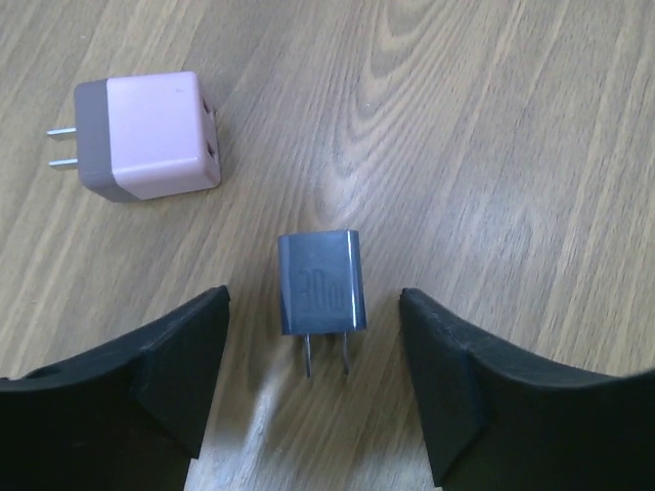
Query: If the pink adapter were moved farther out on its current side of the gripper, which way would it go in the image, right or left?
Options: left | right
Result: left
Query: Sideways bump of the pink adapter with the gripper: trailing edge is right or left, camera view?
Options: left | right
Result: right
